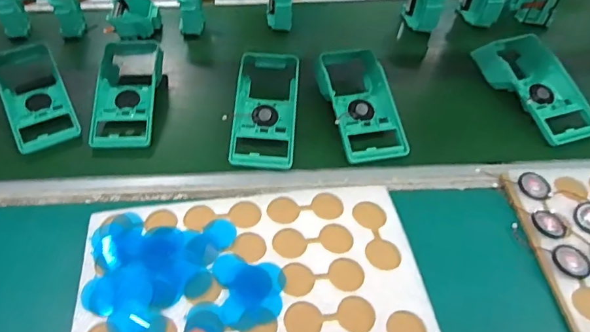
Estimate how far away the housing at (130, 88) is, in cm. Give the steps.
Edge pixels: (135, 41), (117, 149)
Physical span ≈ 15.3 cm
Apparent span = √((135 − 117)² + (149 − 41)²) = 109 px
Focal length ≈ 440 px
Depth = focal length × physical span / apparent span = 440 × 15.3 / 109 = 61.8 cm
